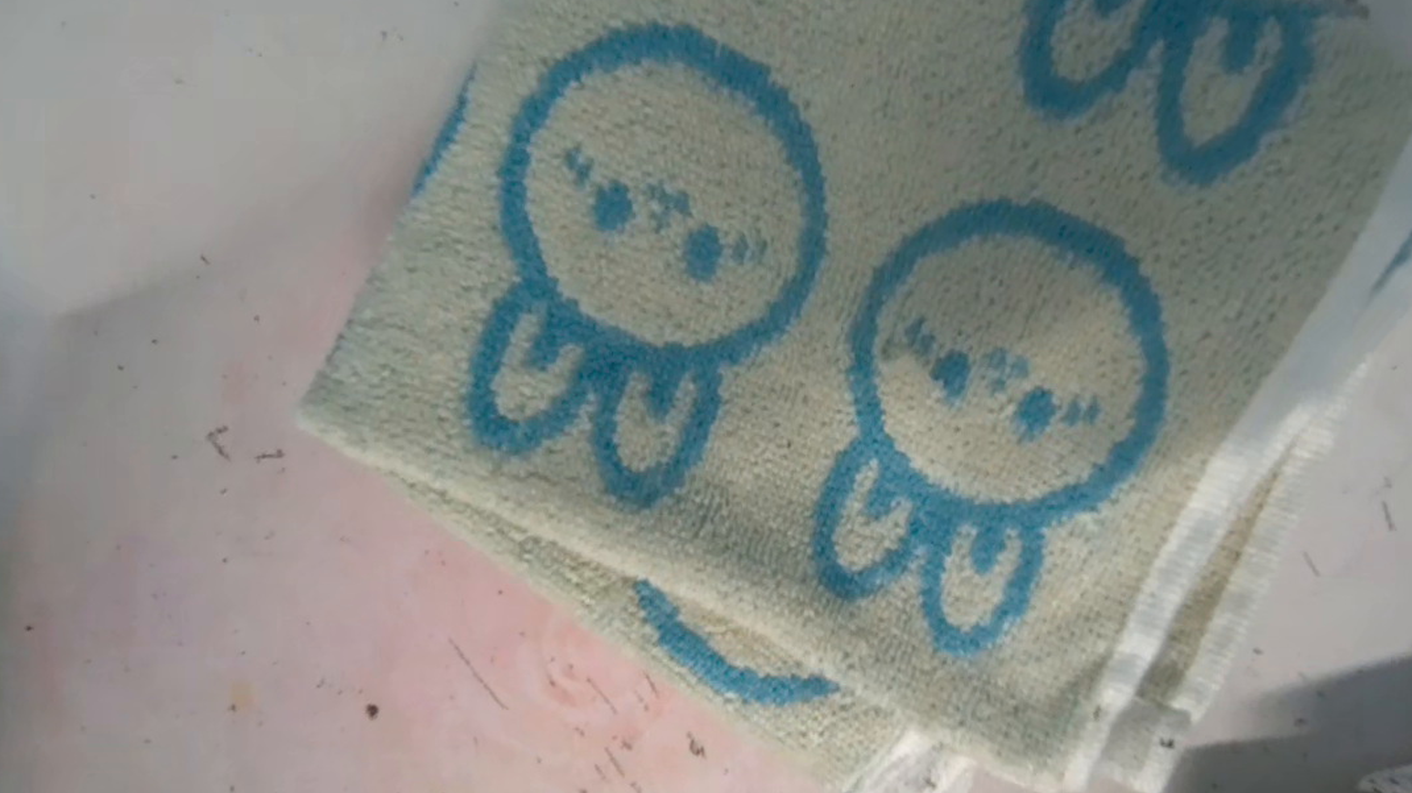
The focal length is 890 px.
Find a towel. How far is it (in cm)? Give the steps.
Pixel: (923, 223)
Edges: (473, 68), (1292, 498)
Apparent size = √((1292 - 473)² + (498 - 68)²) = 925 px
Actual size ≈ 15.2 cm
Distance = focal length · actual size / apparent size = 890 · 15.2 / 925 = 14.6 cm
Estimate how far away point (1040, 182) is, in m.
0.133
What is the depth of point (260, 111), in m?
0.179
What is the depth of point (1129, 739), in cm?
15.9
